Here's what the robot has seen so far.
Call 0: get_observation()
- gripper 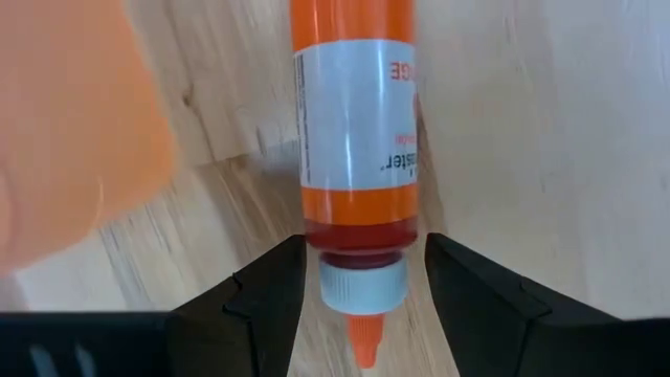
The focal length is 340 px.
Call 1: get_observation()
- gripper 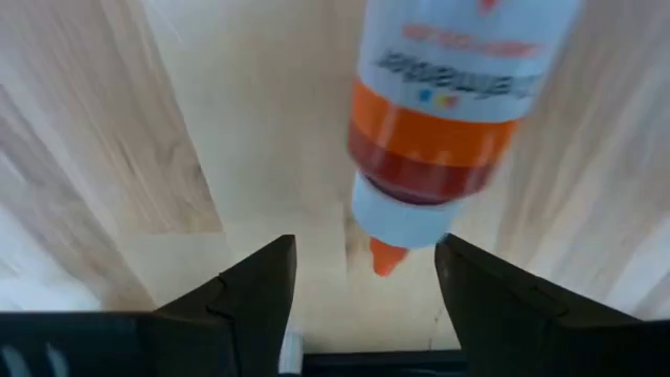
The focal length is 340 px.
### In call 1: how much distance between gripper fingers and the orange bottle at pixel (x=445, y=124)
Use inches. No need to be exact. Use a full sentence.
The gap between the jaw tips and the orange bottle at pixel (x=445, y=124) is about 2 inches.

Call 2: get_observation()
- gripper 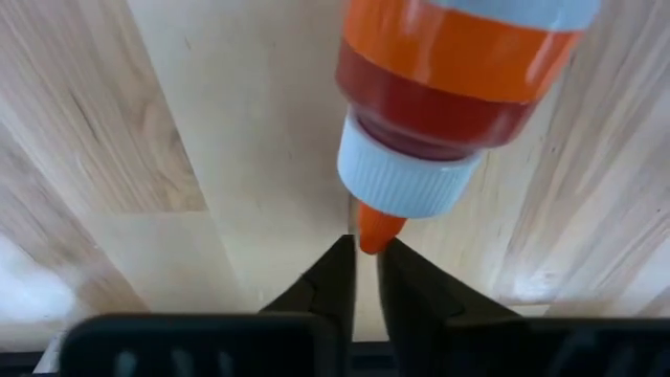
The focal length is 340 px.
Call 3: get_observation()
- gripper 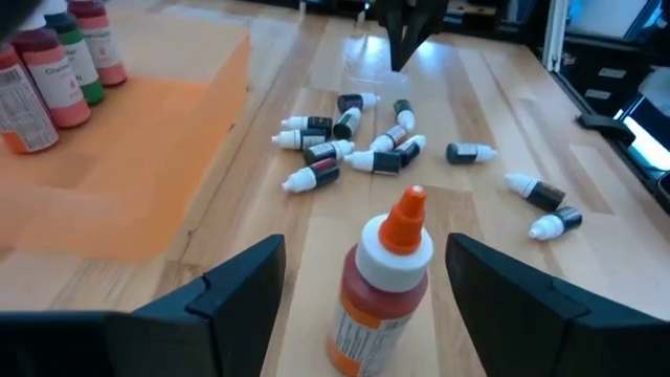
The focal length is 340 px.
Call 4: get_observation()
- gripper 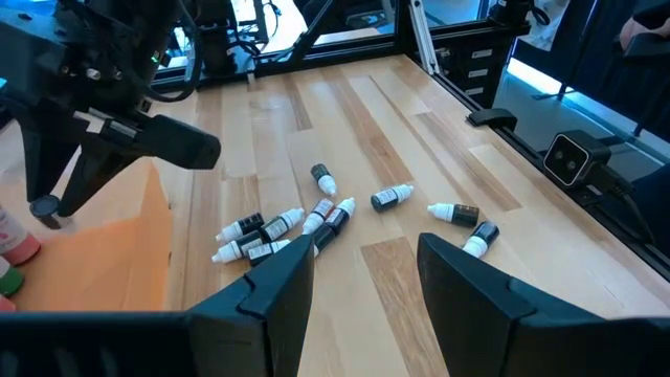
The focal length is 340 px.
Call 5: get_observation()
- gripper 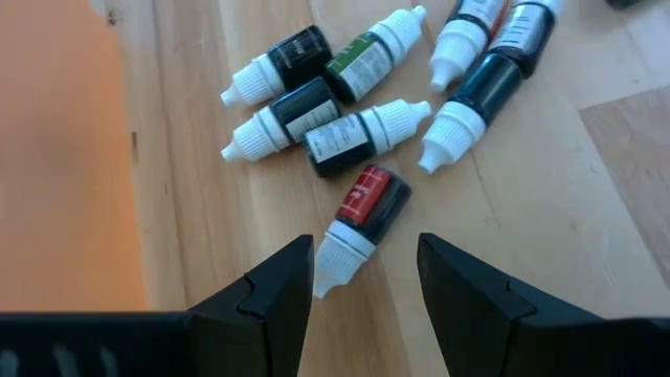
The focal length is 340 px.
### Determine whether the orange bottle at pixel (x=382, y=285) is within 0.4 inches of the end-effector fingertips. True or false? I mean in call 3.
False.

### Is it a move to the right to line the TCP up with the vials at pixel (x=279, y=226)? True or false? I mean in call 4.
False.

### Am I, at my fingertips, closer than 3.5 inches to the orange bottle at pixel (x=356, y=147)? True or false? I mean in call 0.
True.

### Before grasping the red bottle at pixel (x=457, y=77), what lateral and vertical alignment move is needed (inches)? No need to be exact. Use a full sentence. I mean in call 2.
The in-plane displacement between the gripper axis and the red bottle at pixel (x=457, y=77) amounts to 0 inches to the right and 2 inches up.

